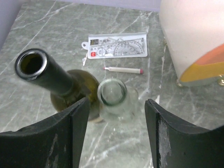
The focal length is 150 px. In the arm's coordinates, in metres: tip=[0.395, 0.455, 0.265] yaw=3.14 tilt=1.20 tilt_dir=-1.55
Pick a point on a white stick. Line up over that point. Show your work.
White stick: at (122, 69)
Spot straight below the gripper: (117, 102)
Error right in the picture: about -0.014 m (measured parallel to the ground, though from here the point appears right of the landing spot)
Error up in the picture: about 0.145 m
Picture right, in the arm's axes = (cos(yaw), sin(yaw)) = (cos(3.14), sin(3.14)) = (-1.000, 0.002)
Picture up, in the arm's axes = (-sin(yaw), cos(yaw)) = (-0.002, -1.000)
Move = error right * picture right + error up * picture up = -0.014 * (-1.000, 0.002) + 0.145 * (-0.002, -1.000) = (0.014, -0.145) m
Goal = tip + move = (0.395, 0.455) + (0.014, -0.145) = (0.409, 0.310) m
Distance to move = sqrt(0.014^2 + (-0.145)^2) = 0.146 m
Already lined up (within 0.02 m)? 0.146 >= 0.02, so no
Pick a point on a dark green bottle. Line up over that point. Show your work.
Dark green bottle: at (63, 87)
Spot straight below the gripper: (117, 102)
Error right in the picture: about -0.060 m
Error up in the picture: about 0.019 m
Picture right, in the arm's axes = (cos(yaw), sin(yaw)) = (cos(3.14), sin(3.14)) = (-1.000, 0.002)
Picture up, in the arm's axes = (-sin(yaw), cos(yaw)) = (-0.002, -1.000)
Move = error right * picture right + error up * picture up = -0.060 * (-1.000, 0.002) + 0.019 * (-0.002, -1.000) = (0.060, -0.019) m
Goal = tip + move = (0.395, 0.455) + (0.060, -0.019) = (0.455, 0.436) m
Distance to move = sqrt(0.060^2 + (-0.019)^2) = 0.063 m
Already lined up (within 0.02 m)? 0.063 >= 0.02, so no
